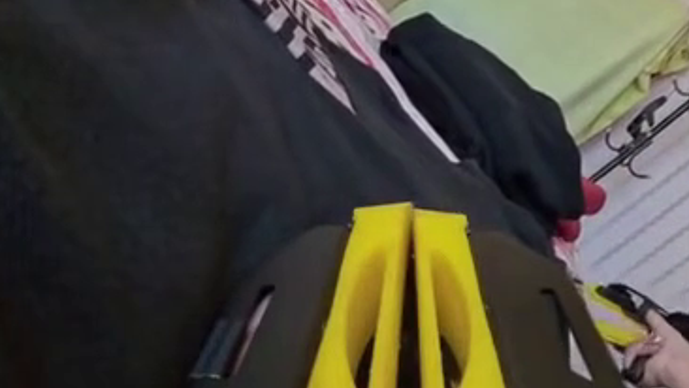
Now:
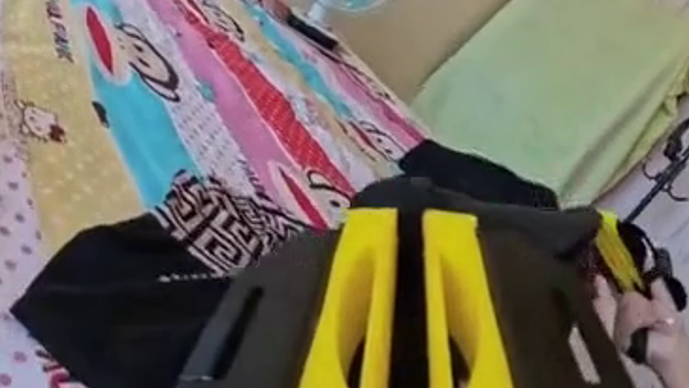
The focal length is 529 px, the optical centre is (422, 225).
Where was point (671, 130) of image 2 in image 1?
[640, 106]
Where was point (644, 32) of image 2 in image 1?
[634, 3]
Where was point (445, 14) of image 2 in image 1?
out of view
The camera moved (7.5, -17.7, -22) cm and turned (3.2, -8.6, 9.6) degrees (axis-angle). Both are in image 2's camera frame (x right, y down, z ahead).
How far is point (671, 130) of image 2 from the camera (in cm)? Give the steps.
Match in image 1: (640, 106)
Lens distortion: too large to triangulate
Depth by eye ~ 269.2 cm
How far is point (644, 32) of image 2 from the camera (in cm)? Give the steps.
Match in image 1: (634, 3)
Lens distortion: too large to triangulate
Depth by eye ~ 255.9 cm
